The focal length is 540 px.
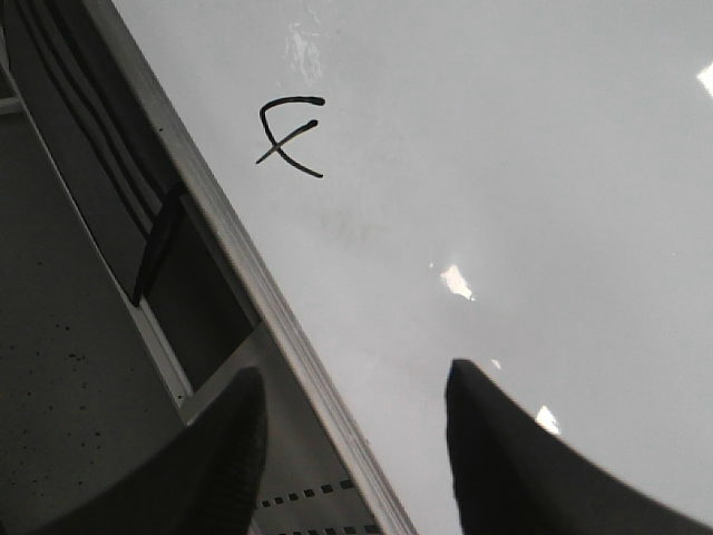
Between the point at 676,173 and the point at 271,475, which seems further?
the point at 271,475

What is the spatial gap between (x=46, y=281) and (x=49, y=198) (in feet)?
0.628

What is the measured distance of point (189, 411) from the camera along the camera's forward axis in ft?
2.219

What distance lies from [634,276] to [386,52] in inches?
7.52

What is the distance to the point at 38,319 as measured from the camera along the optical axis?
3.456 ft

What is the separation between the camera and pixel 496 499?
84 millimetres

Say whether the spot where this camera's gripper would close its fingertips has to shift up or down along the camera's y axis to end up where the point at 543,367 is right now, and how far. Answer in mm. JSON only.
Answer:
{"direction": "down", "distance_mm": 30}

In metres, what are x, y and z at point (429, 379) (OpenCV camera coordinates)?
(0.040, 0.073, 0.322)

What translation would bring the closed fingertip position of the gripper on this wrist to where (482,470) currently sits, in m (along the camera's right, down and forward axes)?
(0.019, 0.003, -0.027)

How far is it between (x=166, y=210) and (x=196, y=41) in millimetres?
194

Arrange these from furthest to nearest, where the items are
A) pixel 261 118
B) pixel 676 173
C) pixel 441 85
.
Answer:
pixel 261 118 → pixel 441 85 → pixel 676 173

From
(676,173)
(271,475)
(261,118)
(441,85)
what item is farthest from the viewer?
(271,475)

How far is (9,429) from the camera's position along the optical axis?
94.5 centimetres

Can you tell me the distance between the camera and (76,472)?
3.158ft

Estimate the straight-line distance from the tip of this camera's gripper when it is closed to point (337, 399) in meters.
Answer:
0.230

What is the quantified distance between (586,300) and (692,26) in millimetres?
151

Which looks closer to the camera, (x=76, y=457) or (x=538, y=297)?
(x=538, y=297)

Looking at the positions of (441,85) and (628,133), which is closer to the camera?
(628,133)

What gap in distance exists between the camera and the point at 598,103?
0.296 metres

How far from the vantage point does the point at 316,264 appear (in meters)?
0.344

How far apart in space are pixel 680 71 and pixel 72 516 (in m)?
0.321

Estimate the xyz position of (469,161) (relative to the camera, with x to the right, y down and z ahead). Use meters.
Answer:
(0.063, -0.055, 0.316)

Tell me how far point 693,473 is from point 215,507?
289mm

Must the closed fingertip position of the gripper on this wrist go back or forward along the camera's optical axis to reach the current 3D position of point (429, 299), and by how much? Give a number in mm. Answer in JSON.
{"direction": "forward", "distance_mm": 206}

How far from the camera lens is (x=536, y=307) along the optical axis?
0.998ft

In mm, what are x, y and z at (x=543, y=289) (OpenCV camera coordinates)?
(101, 18, 303)

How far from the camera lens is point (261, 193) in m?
0.356
